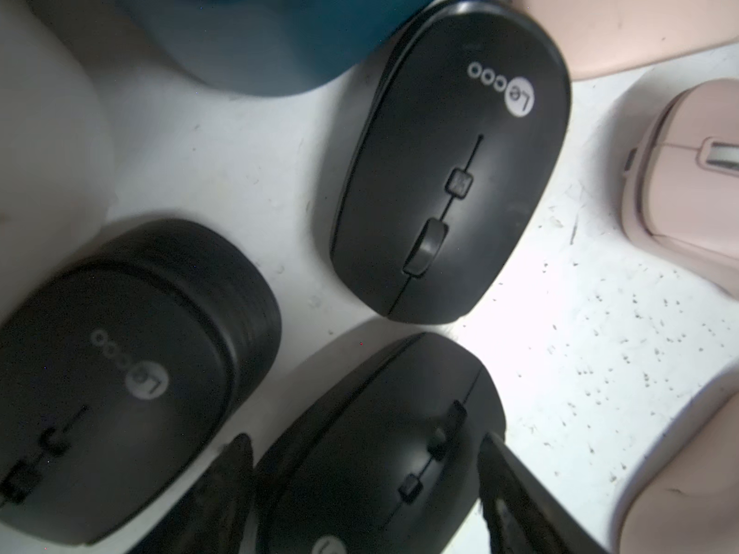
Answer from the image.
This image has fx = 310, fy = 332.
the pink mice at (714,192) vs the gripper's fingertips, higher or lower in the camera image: Higher.
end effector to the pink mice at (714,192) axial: 0.039 m.
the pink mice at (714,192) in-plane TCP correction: 0.115 m to the right, 0.064 m up.
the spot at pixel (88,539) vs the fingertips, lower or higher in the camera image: Lower.
